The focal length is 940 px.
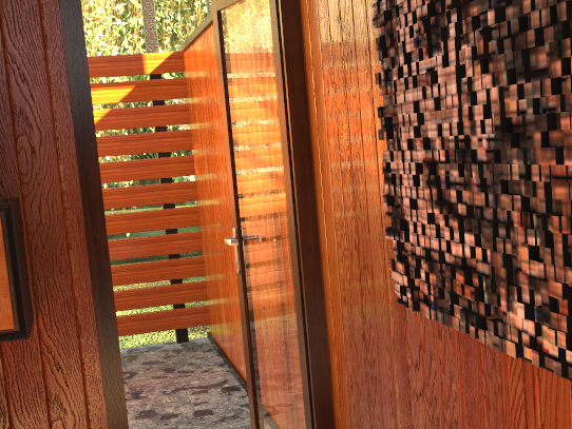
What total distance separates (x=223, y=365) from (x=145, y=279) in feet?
3.17

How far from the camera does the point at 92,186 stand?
2.95 meters

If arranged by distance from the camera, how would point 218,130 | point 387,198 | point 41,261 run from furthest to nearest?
1. point 218,130
2. point 41,261
3. point 387,198

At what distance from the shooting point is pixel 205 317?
635 cm

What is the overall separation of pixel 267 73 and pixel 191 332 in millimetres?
6285

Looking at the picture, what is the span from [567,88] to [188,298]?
16.9ft

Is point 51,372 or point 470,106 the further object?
point 51,372

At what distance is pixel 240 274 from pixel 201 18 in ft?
25.0

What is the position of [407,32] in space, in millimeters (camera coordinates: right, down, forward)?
(250, -373, 1928)

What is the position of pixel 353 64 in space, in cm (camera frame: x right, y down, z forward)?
(18, -40, 255)

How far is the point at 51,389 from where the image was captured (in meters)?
2.97

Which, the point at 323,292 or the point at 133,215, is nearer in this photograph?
the point at 323,292

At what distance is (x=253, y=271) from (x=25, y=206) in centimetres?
101

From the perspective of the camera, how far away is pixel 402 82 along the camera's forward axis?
1962 millimetres

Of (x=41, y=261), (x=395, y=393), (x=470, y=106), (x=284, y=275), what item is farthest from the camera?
(x=284, y=275)

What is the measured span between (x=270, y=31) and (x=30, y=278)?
1.14 meters

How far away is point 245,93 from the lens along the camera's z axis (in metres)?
3.50

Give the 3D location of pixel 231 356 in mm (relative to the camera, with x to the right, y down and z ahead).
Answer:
(-320, 840, 5493)

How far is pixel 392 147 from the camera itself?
209 centimetres

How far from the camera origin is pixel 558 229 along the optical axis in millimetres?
1369

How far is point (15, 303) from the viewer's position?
104 inches

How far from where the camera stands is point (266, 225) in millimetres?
3446

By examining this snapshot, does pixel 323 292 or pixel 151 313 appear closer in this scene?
pixel 323 292
